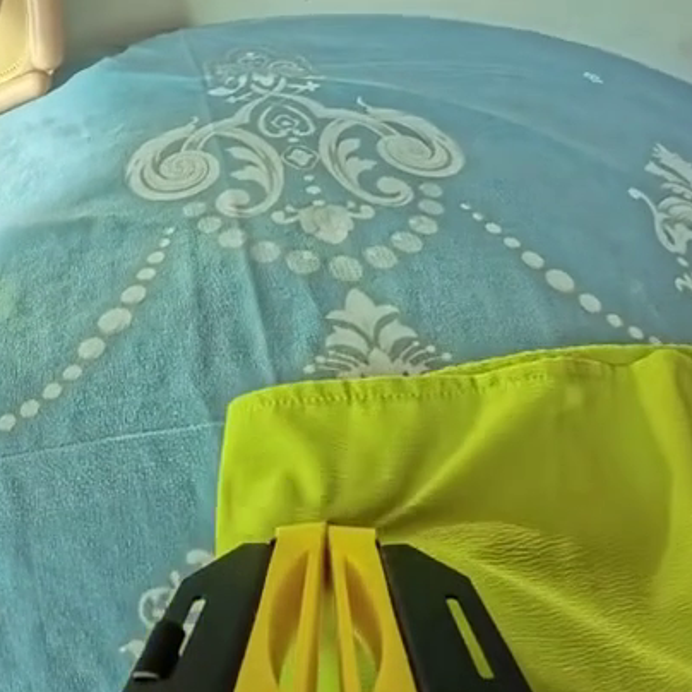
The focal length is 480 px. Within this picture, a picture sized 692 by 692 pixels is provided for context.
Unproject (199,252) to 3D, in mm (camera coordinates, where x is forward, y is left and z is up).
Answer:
(322, 94, 66)

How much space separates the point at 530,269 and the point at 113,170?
0.33 m

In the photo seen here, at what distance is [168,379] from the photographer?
261mm

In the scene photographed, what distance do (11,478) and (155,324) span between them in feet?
0.40

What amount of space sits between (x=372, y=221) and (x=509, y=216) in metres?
0.11

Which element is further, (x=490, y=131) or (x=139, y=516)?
(x=490, y=131)

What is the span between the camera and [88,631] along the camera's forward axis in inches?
6.92

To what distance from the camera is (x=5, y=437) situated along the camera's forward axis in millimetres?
235

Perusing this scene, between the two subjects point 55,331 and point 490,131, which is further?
point 490,131

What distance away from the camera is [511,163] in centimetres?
41.5

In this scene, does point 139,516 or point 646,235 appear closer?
point 139,516

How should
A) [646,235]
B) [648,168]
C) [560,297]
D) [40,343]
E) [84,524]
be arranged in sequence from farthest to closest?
[648,168] > [646,235] > [560,297] > [40,343] > [84,524]

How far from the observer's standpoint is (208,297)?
0.30m

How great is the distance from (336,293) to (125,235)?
159 millimetres

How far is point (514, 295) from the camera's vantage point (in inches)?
12.55

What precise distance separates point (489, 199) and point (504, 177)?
0.132 feet

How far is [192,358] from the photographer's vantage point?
269 millimetres

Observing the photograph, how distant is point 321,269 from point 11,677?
0.29 m

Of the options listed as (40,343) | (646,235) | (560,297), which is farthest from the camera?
(646,235)

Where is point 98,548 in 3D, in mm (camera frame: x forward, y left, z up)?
(201, 122, -90)

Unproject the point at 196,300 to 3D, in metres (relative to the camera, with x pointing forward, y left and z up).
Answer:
(0.296, 0.090, 0.031)

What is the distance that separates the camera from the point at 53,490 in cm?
21.9

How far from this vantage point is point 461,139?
0.43 metres
